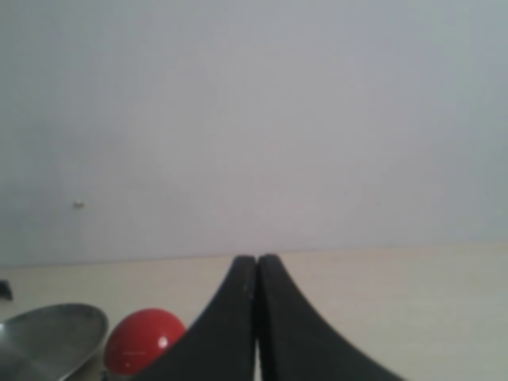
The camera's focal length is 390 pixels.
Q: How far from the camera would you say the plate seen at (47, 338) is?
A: 0.535 m
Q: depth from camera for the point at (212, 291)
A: 0.611 m
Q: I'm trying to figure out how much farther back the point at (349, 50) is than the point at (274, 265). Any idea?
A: 0.504 m
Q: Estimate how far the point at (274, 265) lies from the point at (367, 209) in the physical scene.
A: 0.614 m
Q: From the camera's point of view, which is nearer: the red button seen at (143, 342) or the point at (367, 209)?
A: The red button seen at (143, 342)
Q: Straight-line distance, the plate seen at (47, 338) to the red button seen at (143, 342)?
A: 0.209 m
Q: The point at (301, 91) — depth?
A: 0.635 m
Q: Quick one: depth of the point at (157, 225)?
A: 0.726 m
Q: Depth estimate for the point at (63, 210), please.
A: 0.726 m
